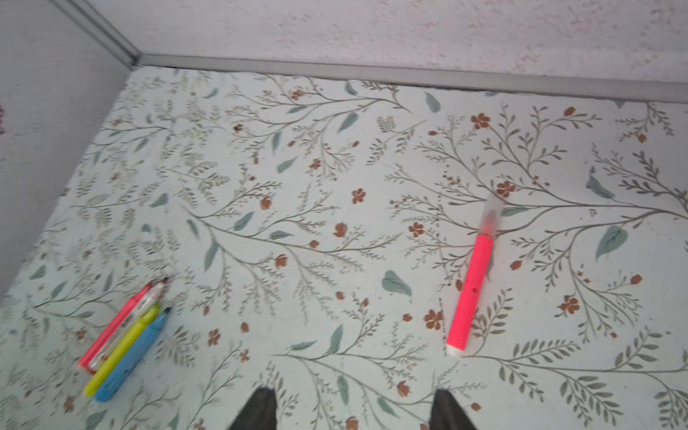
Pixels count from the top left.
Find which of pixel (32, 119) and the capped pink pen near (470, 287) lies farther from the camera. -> pixel (32, 119)
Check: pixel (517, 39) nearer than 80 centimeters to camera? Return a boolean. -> true
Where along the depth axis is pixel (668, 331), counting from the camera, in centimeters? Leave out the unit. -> 24.2
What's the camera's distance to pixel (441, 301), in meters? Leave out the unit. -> 0.305
